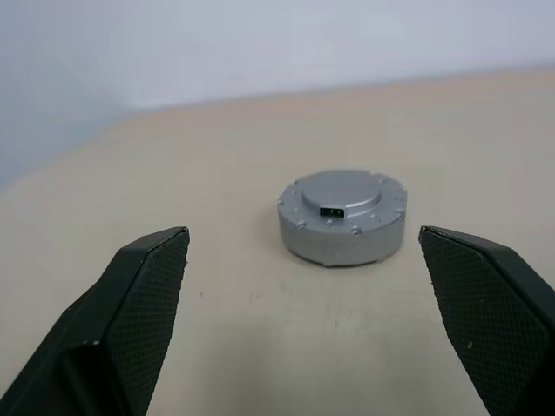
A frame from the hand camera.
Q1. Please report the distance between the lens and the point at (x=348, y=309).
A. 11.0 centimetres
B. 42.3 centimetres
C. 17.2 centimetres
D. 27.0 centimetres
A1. C

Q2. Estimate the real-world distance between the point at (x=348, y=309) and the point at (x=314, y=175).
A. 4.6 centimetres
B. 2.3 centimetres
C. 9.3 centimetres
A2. C

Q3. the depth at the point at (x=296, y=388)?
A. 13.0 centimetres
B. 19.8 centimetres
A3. A

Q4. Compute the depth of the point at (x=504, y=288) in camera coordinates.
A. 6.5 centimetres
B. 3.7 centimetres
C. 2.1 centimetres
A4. A

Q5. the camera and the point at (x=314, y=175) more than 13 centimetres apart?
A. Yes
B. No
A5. A

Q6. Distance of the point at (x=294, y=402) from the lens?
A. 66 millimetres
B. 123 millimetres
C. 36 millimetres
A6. B

